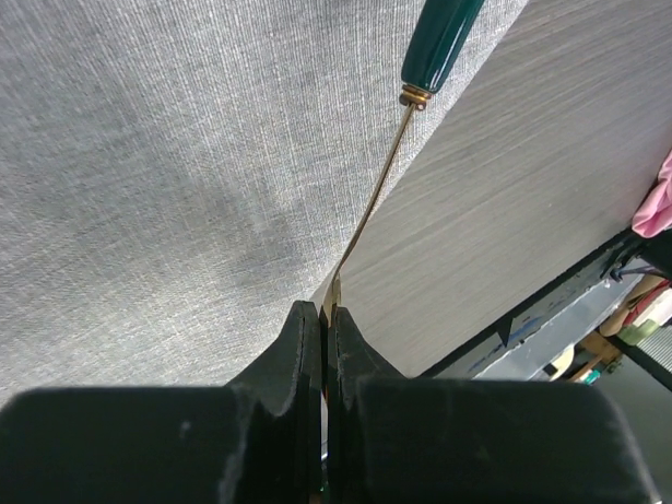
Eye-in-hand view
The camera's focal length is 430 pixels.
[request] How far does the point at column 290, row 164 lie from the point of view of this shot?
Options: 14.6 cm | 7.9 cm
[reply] 14.6 cm
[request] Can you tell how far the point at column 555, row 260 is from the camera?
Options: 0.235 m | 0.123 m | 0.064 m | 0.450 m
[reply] 0.450 m
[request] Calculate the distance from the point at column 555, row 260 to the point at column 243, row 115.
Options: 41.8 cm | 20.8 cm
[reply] 41.8 cm
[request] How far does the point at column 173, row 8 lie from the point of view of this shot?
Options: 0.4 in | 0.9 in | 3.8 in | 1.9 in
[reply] 3.8 in
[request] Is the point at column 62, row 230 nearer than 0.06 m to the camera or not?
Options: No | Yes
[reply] No
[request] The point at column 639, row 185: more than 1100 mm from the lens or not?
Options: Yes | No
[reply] No
